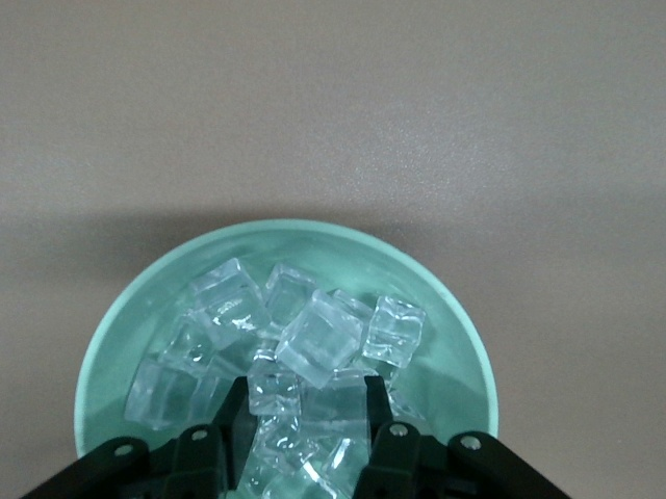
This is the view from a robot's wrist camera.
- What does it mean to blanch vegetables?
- Boil briefly, then chill in cold water
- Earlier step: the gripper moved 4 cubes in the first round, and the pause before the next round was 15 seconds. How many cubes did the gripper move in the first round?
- 4 cubes
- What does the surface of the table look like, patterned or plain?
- Plain, with a slight sheen
- Quick check: how far is the point at [208, 371] from the ice at [317, 341] in centimeters? Return JSON.
- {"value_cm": 4.4}
- How far is the point at [271, 86] to the point at [602, 115] in centimeters? Return JSON.
- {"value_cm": 13.7}
- For this image, determine the depth of the point at [208, 371]. Answer in centimeters. Return JSON.
- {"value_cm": 15.4}
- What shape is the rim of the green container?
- The rim is round.
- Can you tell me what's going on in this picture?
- A black two-fingered gripper is positioned over a pale green bowl filled with clear, ice-like cubes on a beige-grey surface.
